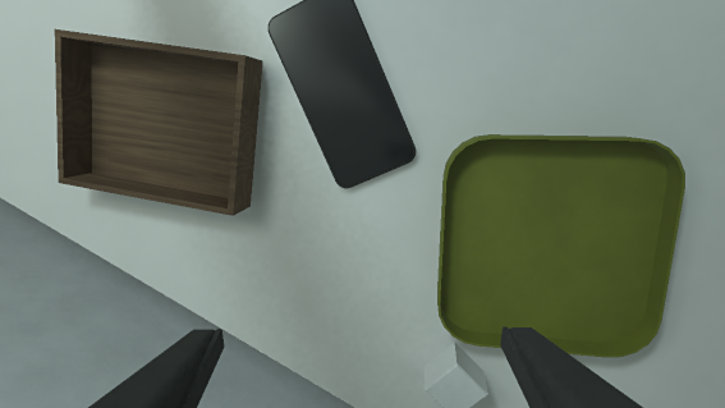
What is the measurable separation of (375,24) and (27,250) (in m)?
0.74

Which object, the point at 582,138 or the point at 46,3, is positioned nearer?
the point at 582,138

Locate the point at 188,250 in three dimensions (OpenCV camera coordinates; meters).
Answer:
(-0.175, 0.046, 0.432)

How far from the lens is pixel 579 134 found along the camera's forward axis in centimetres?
35.6

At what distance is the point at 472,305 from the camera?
1.302ft

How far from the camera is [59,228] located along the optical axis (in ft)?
1.48

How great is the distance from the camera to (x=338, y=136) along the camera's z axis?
378mm

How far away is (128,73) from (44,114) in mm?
106

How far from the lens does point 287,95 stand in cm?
38.5

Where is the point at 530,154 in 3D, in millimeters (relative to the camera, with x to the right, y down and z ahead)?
(139, -41, 362)

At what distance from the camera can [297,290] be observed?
16.68 inches

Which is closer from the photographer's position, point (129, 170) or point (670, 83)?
point (670, 83)

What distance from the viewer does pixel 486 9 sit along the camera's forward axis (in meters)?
0.35

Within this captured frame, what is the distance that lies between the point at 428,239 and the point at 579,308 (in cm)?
14.5

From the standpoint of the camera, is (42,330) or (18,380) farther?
(42,330)

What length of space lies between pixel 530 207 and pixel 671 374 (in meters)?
0.20

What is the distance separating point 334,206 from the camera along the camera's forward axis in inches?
15.76

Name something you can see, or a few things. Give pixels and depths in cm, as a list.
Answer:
- tray (559, 239): 37.3 cm
- phone (342, 86): 36.9 cm
